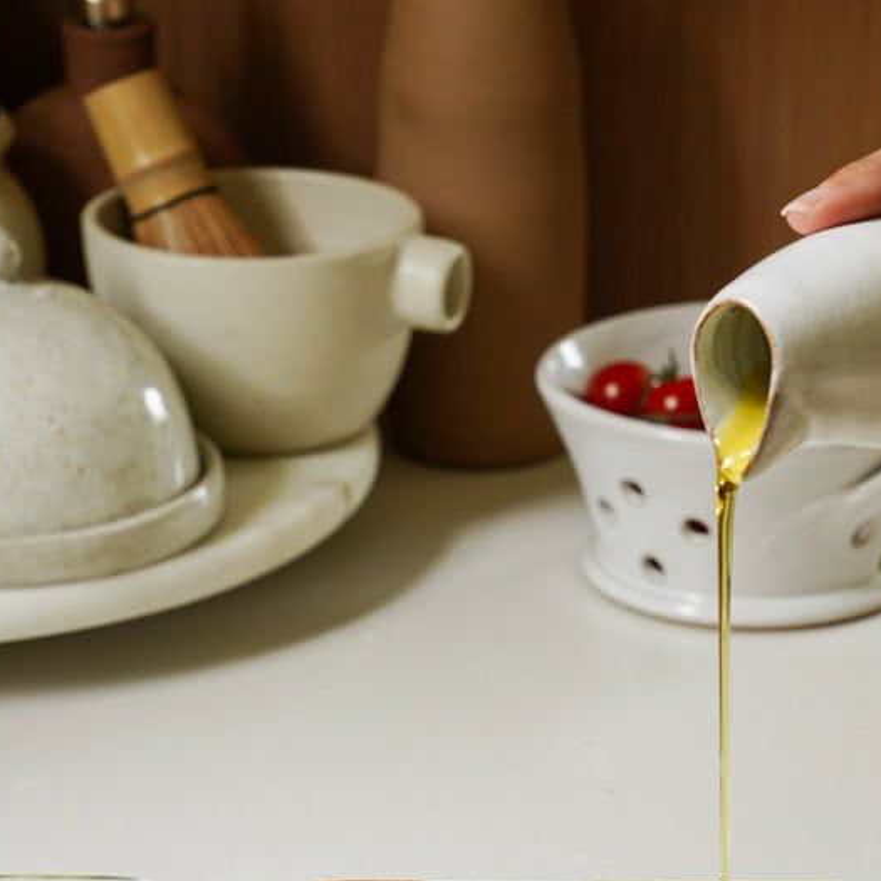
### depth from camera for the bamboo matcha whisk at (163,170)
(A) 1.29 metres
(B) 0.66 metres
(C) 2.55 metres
(A)

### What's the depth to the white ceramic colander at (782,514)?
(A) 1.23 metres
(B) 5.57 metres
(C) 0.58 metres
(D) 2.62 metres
(A)

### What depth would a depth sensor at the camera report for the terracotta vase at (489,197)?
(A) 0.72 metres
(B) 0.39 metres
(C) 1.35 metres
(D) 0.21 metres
(C)

